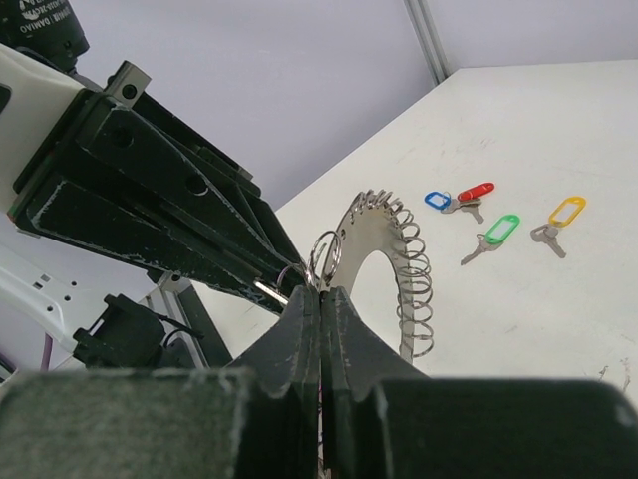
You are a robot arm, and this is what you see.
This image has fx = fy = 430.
Depth to pixel (414, 179), please. (in mm) A rough figure will do. Tell me briefly.

Looks like 664 millimeters.

Checking: how far is pixel (541, 42) from pixel (261, 121) in mm? A rough figure will do. Tell me briefly.

approx 510 millimeters

how far apart pixel (189, 170) and pixel (501, 118)
(in mm) A rough figure will do. Tell me briefly.

Estimated: 628 millimeters.

Give an estimate of the distance between pixel (457, 183) and pixel (414, 179). (in mm) A rough figure will do. Answer in a sentence.

It comes to 81 millimeters.

What distance separates pixel (261, 121) from the camera in mm? A rough figure will do. Tell me briefly.

Depth: 820 millimeters.

